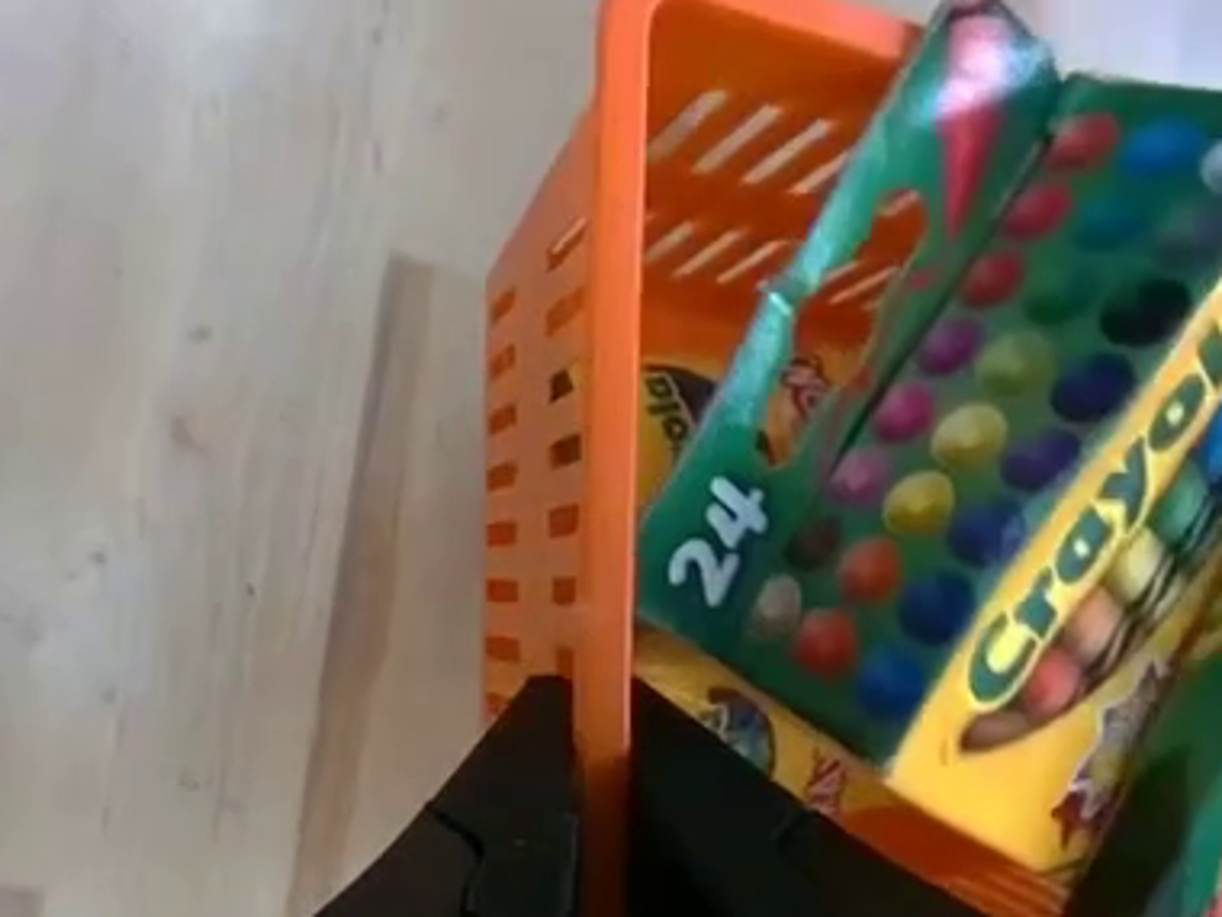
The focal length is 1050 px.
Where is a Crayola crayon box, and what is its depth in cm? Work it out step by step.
Pixel: (943, 574)
Edge pixels: (835, 748), (1162, 88)
Size in the image = √((1162 - 835)² + (748 - 88)²) = 737 px
Real size ≈ 7.3 cm
Depth = focal length · real size / size in the image = 1050 · 7.3 / 737 = 10.4 cm
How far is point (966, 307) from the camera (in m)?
0.106
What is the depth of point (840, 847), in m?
0.069
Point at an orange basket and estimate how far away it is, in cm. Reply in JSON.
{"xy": [744, 65], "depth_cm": 10.7}
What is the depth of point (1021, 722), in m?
0.097
